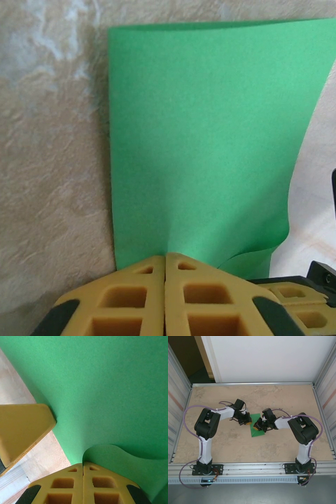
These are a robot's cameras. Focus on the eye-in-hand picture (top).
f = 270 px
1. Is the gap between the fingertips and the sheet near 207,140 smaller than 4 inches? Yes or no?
Yes
